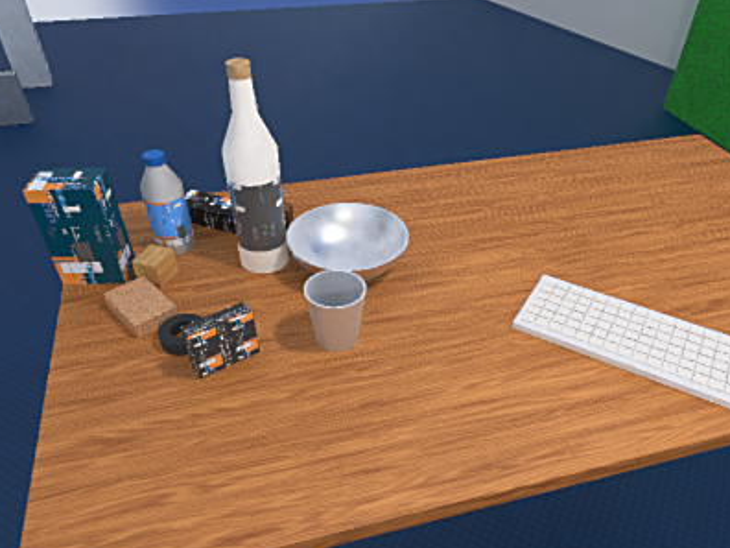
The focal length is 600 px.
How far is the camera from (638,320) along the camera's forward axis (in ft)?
2.702

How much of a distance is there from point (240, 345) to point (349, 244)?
295mm

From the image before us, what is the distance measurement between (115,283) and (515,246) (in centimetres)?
63.7

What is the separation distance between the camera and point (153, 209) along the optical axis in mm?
929

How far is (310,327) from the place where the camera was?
0.837 meters

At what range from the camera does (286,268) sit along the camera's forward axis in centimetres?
94.9

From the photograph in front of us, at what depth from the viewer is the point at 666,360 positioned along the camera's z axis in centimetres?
76.0

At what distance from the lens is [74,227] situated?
85.7cm

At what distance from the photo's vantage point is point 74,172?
860mm

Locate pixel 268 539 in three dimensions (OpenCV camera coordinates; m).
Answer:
(-0.098, 0.268, 0.580)

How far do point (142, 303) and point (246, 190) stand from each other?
8.40 inches

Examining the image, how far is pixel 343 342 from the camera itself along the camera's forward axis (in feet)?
2.578

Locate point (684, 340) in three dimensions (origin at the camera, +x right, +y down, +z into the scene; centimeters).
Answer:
(43.6, 9.1, 79.4)

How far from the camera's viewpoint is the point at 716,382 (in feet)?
2.386

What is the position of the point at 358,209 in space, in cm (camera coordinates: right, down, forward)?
(-1.0, -10.4, 99.6)
